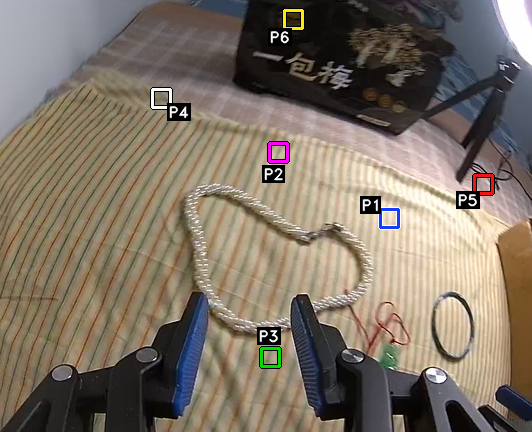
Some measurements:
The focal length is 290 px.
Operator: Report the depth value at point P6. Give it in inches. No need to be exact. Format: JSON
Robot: {"answer_in": 10}
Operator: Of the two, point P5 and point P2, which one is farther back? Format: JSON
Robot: {"answer": "point P5"}
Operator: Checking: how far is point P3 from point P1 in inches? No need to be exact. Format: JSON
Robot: {"answer_in": 7}
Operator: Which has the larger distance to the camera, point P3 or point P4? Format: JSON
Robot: {"answer": "point P4"}
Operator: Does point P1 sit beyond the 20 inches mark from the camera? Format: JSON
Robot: {"answer": false}
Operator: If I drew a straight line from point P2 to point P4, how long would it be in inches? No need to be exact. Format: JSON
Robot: {"answer_in": 5}
